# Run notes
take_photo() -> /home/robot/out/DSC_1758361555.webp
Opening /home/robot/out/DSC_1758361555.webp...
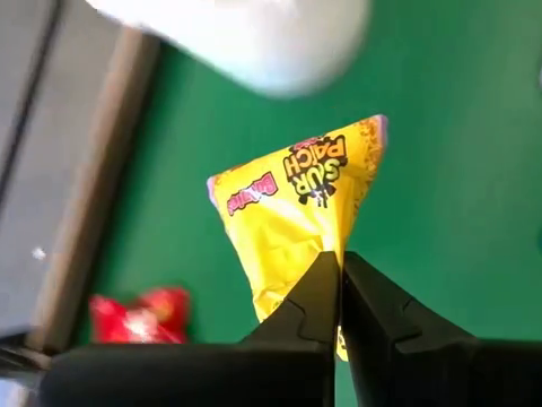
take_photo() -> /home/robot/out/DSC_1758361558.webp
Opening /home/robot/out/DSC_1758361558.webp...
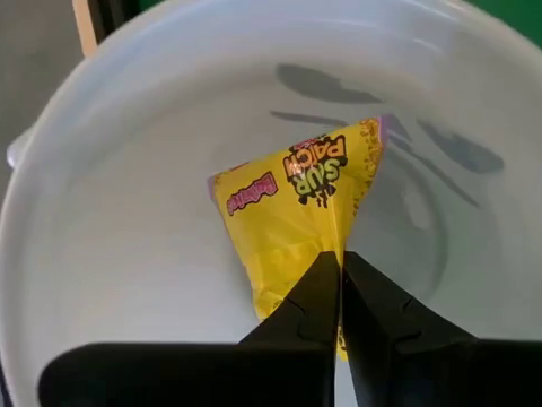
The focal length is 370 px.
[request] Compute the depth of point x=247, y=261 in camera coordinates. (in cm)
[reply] approx. 11.7 cm
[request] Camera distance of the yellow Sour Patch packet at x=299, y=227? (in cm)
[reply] approx. 10.8 cm
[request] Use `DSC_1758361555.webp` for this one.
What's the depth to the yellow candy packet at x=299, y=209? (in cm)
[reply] approx. 10.9 cm
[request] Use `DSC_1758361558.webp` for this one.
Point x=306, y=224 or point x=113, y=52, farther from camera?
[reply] point x=306, y=224
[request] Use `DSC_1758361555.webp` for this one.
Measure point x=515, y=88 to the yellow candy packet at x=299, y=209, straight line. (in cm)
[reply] approx. 16.8 cm
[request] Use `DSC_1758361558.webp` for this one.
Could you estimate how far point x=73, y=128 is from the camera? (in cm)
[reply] approx. 9.7 cm
